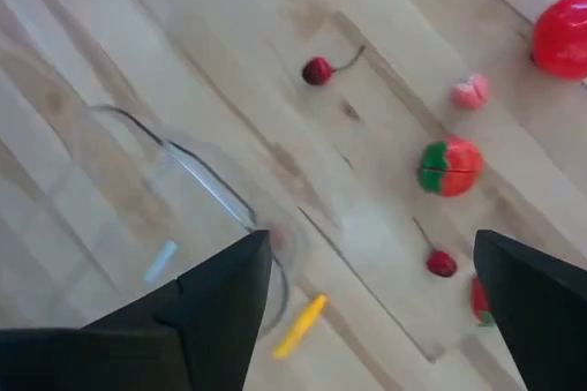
(1) To approach the cherry located at (441, 262) from its side facing toward the gripper, should you come in from the right or left, in the camera's view?
Solution: Left.
(2) Going to the cherry located at (441, 262) and then back again, does the gripper move leftward first, in the camera's view?
Solution: No.
(3) Which half, bottom or top, does the red-green strawberry located at (450, 166) occupy after the frame is given a three-quarter turn clockwise?
Solution: Top.
